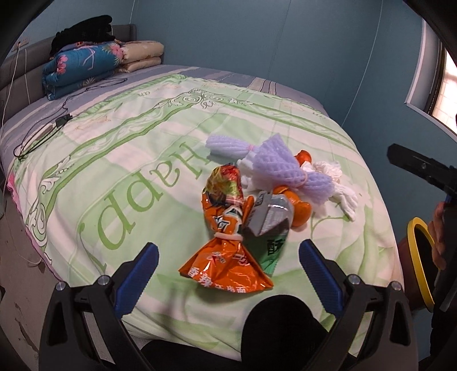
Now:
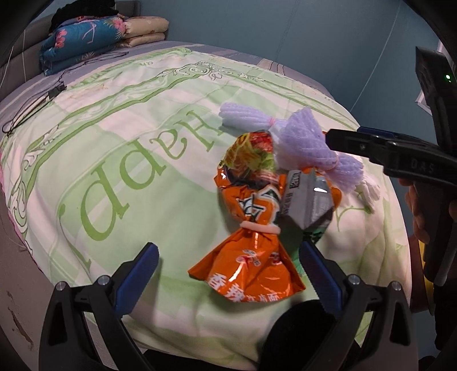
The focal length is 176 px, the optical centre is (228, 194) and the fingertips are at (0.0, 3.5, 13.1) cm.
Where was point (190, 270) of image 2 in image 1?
[180, 269]
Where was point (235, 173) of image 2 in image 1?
[214, 197]
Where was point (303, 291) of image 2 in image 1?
[272, 288]
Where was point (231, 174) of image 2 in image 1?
[211, 198]
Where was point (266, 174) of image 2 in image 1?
[230, 197]
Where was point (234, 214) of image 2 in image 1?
[211, 228]
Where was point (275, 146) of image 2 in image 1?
[250, 172]
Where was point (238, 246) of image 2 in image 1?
[211, 250]
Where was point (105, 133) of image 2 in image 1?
[112, 166]
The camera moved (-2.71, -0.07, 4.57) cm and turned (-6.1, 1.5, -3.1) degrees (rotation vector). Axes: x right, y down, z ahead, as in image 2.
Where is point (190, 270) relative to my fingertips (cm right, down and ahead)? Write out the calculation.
In image 1: (180, 269)
Lens distortion: too large to triangulate
Depth by eye ≈ 11.6 cm
Right of the camera ≈ -2.7 cm
Down from the camera ≈ 5.5 cm
Offset = (right, down, depth) − fingertips = (-2.7, 5.5, 11.6) − (0.0, 3.5, 13.1) = (-2.7, 2.0, -1.5) cm
Would the fingertips close on that exact spot? maybe
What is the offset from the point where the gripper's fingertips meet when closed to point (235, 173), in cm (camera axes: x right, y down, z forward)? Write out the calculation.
In image 1: (214, 197)
Lens distortion: small
With the camera's turn undone = (214, 197) rotated by (6.1, -1.5, 3.1) degrees = (210, 177)
Shift in x = 210 − 235 = -25 px
Pixels from centre = 210 − 228 = -18 px
Depth = (focal length × move right − pixels from centre × move ahead) / shift = (176 × (-2.71) − (-18) × 4.57) / (-25) = (-476.96 − (-82.26)) / (-25) = -394.7 / (-25) = 15.8 cm
Right of the camera = (x − centre x) × depth / focal length = (235 − 228) × 15.8 / 176 = 0.6 cm
Down from the camera = (y − centre y) × depth / focal length = (173 − 194) × 15.8 / 176 = -1.9 cm
Offset = (right, down, depth) − fingertips = (0.6, -1.9, 15.8) − (0.0, 3.5, 13.1) = (0.6, -5.4, 2.7) cm
Would the fingertips close on that exact spot? no
